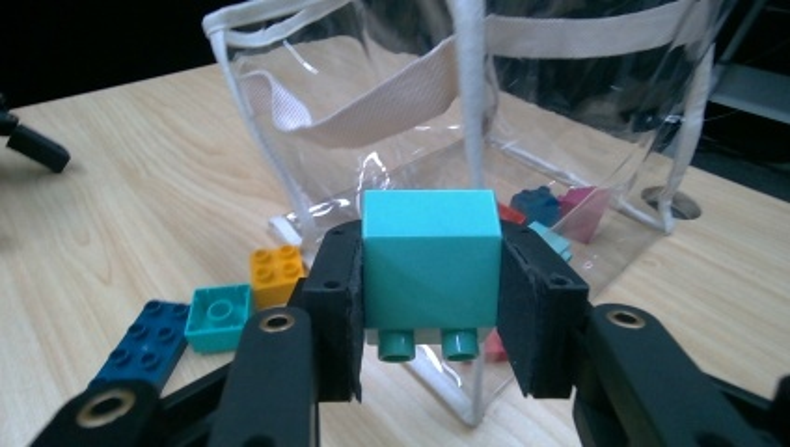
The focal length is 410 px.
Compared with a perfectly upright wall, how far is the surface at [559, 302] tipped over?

~24 deg.

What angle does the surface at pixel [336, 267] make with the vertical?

~68 deg.

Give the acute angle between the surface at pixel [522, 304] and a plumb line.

~1 deg.

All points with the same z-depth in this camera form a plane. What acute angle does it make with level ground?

~49 deg.

